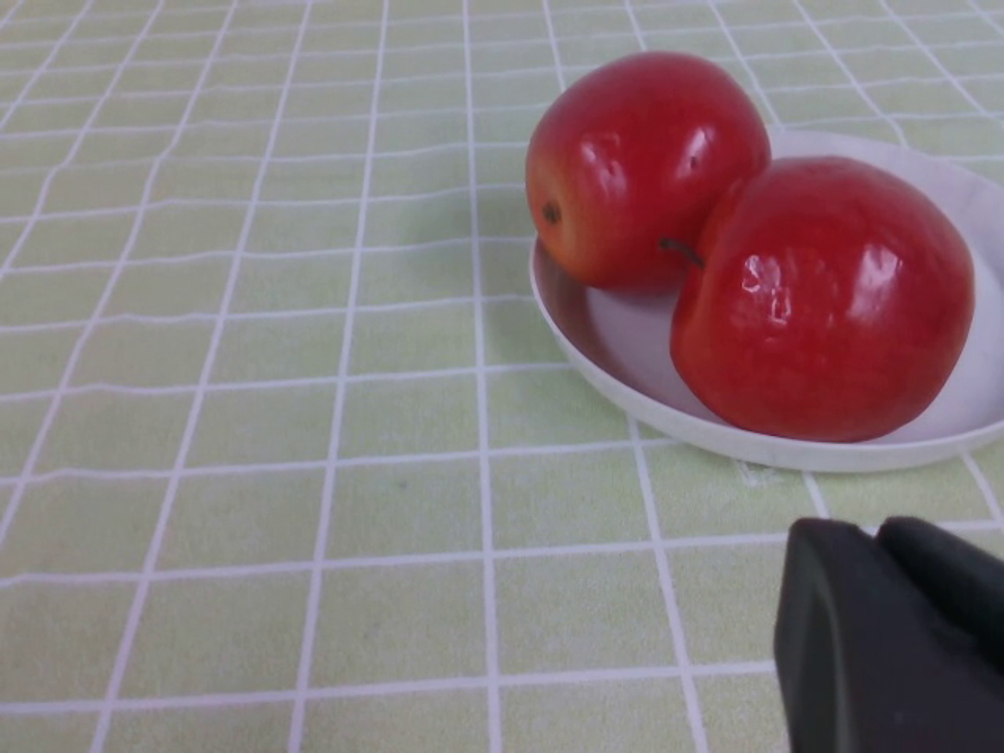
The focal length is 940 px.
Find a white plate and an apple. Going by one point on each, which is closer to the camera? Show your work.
White plate: at (615, 336), depth ≈ 33.2 cm
Apple: at (824, 314), depth ≈ 24.5 cm
Compare the depths: 24.5 < 33.2
Closer to the camera: apple
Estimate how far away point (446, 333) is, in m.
0.342
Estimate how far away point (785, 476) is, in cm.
28.3
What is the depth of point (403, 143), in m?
0.450
